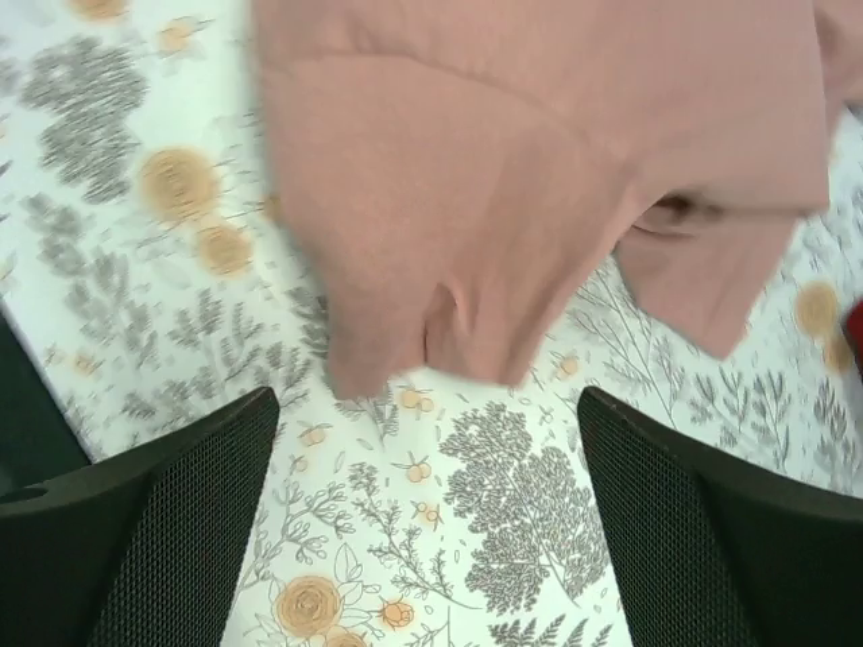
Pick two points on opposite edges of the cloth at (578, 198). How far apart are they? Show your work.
True span ≈ 30.7 cm
Opposite edges: (282, 198), (827, 198)
Span in pixels = 827 - 282 = 545 px
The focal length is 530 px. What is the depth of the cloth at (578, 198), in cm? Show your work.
Distance = focal length · true span / span in pixels = 530 · 30.7 / 545 = 29.9 cm
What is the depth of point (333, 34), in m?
0.268
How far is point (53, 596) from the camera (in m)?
0.063
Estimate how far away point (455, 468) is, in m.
0.335
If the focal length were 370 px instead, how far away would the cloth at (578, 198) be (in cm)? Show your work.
Distance = focal length · true span / span in pixels = 370 · 30.7 / 545 = 20.8 cm
